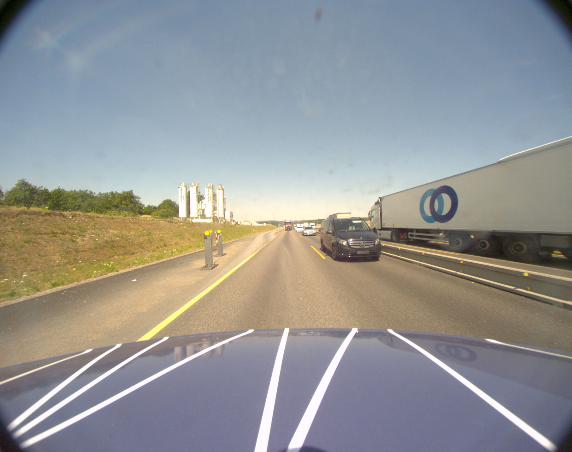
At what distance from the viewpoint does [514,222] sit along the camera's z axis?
7.31 meters

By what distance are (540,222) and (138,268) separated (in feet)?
52.7

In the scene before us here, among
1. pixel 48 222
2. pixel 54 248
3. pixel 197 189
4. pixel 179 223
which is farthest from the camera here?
pixel 197 189

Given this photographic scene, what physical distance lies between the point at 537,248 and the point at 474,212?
254cm

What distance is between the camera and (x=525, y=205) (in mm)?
6926

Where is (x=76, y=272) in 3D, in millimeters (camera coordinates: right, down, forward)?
(-9384, 1951, 8956)

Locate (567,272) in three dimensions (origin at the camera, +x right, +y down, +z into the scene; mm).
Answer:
(8687, 1366, 6214)

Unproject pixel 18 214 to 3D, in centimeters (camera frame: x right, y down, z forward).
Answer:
(-1369, -71, 1026)

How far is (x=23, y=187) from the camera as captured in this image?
5966 cm

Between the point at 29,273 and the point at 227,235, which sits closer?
the point at 29,273

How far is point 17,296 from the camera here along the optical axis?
605 cm

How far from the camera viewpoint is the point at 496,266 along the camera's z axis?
7440 millimetres

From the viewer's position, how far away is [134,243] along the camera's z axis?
14.4 m

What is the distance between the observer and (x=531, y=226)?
6777 millimetres

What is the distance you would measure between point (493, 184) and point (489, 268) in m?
3.45

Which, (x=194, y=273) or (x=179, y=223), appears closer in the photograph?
(x=194, y=273)

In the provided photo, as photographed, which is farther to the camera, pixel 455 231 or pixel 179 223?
pixel 179 223

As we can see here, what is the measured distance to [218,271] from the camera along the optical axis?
790 cm

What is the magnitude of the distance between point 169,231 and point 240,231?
26.0 meters

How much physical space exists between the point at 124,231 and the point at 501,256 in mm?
22195

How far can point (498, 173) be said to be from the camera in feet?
25.6

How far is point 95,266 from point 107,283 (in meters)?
5.04

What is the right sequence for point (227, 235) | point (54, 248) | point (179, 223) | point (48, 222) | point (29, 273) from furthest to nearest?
point (227, 235) > point (179, 223) > point (48, 222) > point (54, 248) > point (29, 273)
